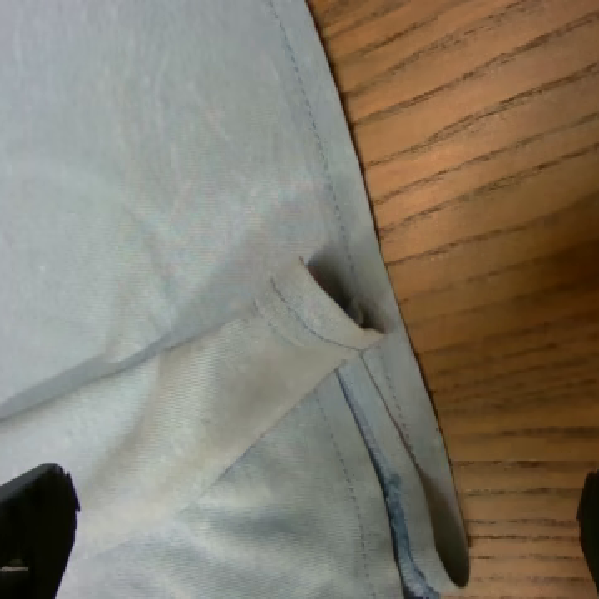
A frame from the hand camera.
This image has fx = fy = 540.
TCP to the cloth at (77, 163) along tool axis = 10.9 centimetres
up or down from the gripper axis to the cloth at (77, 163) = Up
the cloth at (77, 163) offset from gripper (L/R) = Left by 8.4 centimetres
